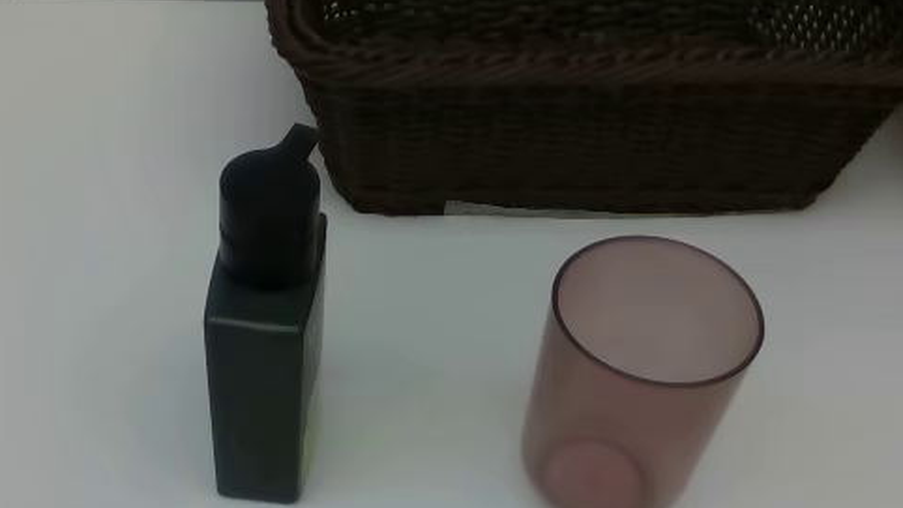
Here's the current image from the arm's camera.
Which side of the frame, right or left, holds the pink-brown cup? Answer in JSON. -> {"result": "right"}
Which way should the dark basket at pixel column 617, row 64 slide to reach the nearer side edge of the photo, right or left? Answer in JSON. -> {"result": "right"}
